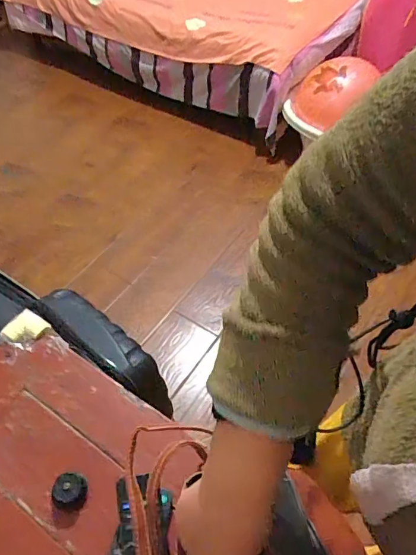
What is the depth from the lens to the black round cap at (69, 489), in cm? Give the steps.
Edge pixels: (69, 471), (69, 511)
Physical size parallel to the image plane: about 4.8 cm
Size in pixels = 511 - 471 = 40 px
Focal length: about 450 px
Distance = focal length * physical size / size in pixels = 450 * 4.8 / 40 = 54.0 cm
